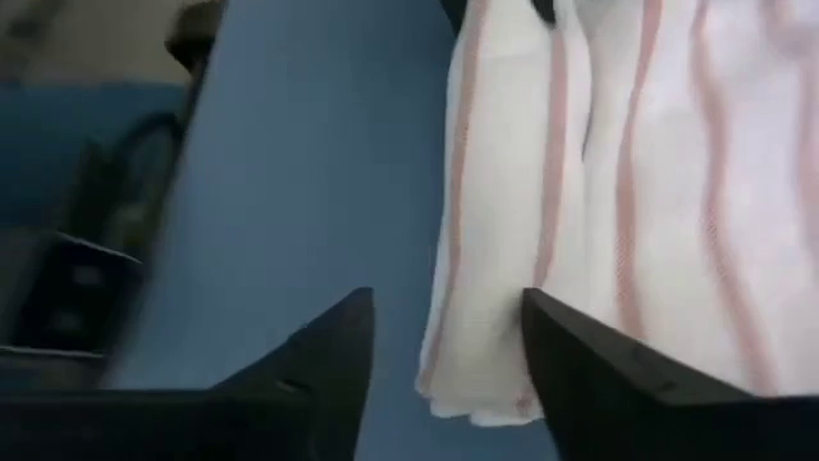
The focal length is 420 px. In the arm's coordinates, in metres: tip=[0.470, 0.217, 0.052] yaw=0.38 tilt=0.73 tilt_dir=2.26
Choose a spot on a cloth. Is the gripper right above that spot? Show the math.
Cloth: at (672, 249)
Spot straight below the gripper: (451, 302)
Offset right in the image: about 0.065 m
Offset up in the image: about 0.020 m
Image right, in the arm's axes = (cos(yaw), sin(yaw)) = (cos(0.38), sin(0.38)) = (0.929, 0.371)
Image up, in the arm's axes = (-sin(yaw), cos(yaw)) = (-0.371, 0.929)
Move = offset right * image right + offset up * image up = 0.065 * (0.929, 0.371) + 0.020 * (-0.371, 0.929) = (0.053, 0.043) m
Target = tip + move = (0.470, 0.217) + (0.053, 0.043) = (0.523, 0.260) m
Length of the move = sqrt(0.053^2 + 0.043^2) = 0.068 m
Lined up (within 0.02 m)? 0.068 >= 0.02, so no
